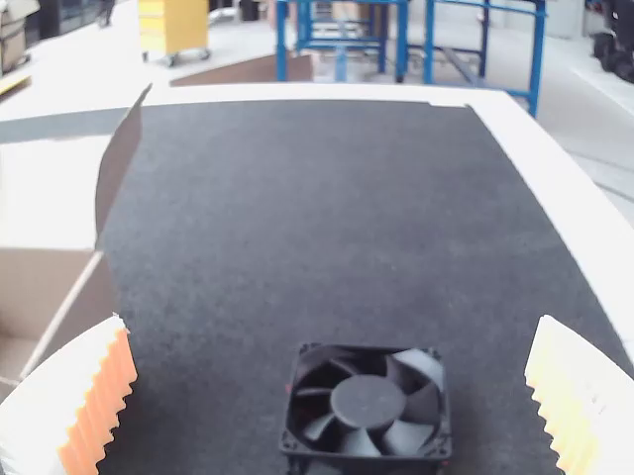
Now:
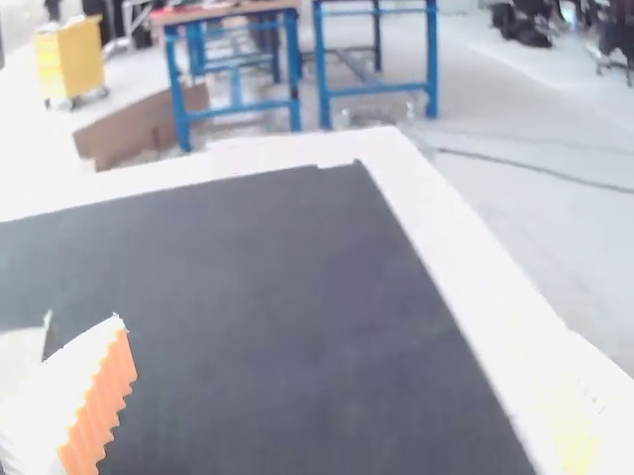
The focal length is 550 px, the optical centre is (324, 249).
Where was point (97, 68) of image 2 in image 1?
[201, 31]
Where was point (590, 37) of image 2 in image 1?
out of view
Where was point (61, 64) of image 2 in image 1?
[165, 18]
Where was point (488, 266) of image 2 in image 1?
[593, 207]
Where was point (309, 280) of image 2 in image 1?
[414, 185]
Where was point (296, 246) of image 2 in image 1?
[403, 158]
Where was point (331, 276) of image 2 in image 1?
[437, 185]
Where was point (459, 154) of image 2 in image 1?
hidden
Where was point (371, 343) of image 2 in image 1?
[476, 244]
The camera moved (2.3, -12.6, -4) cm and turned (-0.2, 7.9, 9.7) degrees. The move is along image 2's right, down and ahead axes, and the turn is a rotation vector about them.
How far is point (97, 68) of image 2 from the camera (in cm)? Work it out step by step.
Same point in image 1: (201, 31)
Lens distortion: too large to triangulate
Estimated depth ≈ 481.5 cm
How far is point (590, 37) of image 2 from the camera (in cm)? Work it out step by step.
Same point in image 1: out of view, so can't triangulate
Estimated depth ≈ 616.5 cm
